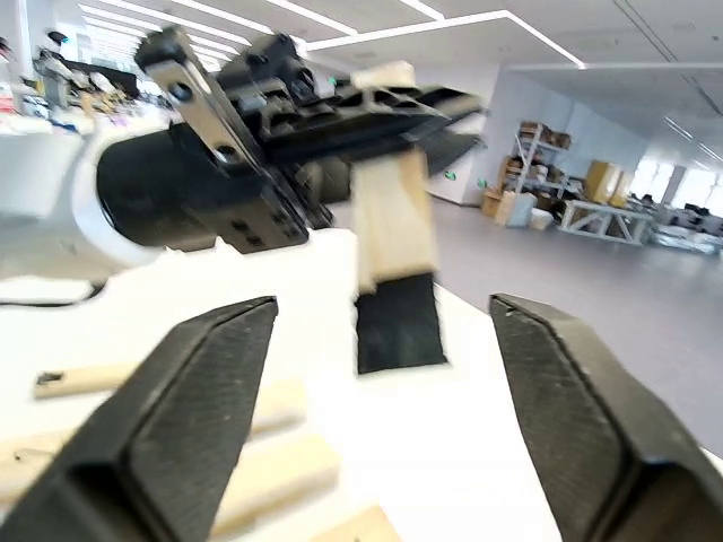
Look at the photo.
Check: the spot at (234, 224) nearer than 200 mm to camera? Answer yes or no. yes
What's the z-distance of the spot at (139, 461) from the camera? 2.3 in
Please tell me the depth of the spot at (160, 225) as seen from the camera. 6.0 in
